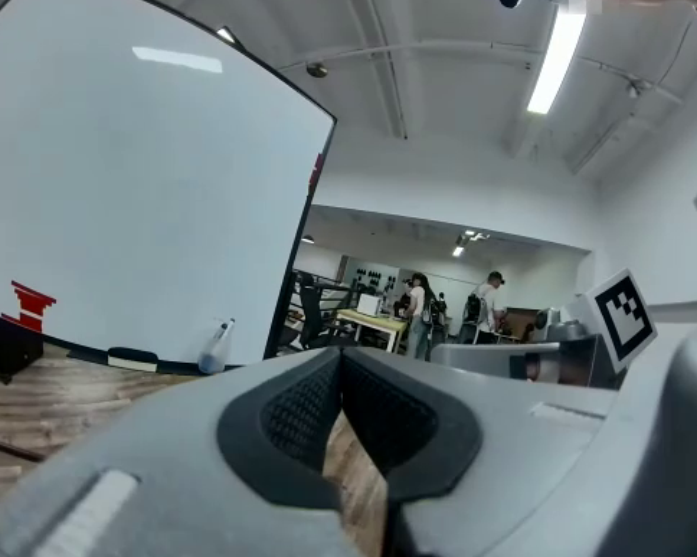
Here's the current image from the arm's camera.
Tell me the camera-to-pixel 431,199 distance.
About 266 cm

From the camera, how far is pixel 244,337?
About 59 cm

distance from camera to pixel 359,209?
About 302 cm

